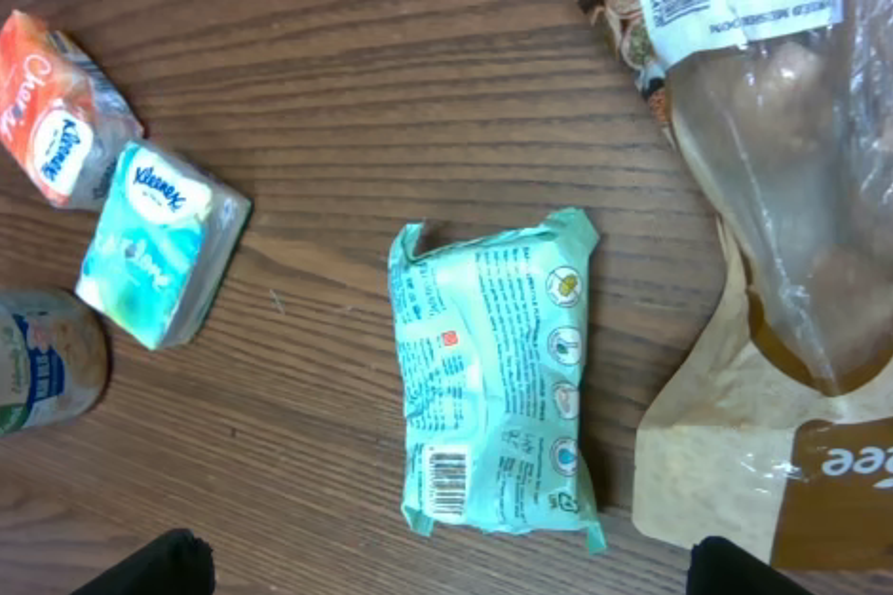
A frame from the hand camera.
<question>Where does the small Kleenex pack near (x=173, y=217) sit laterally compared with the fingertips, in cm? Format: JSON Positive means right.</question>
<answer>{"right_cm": -11.8}</answer>
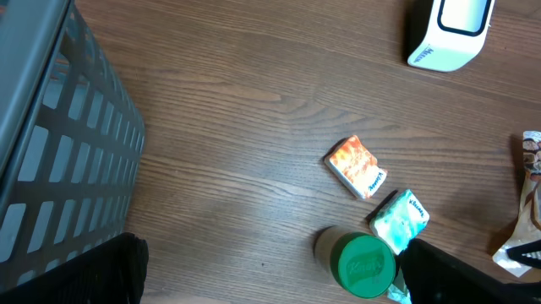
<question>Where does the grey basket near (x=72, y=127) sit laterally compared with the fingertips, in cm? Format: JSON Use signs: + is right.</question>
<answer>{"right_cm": -11.3}</answer>
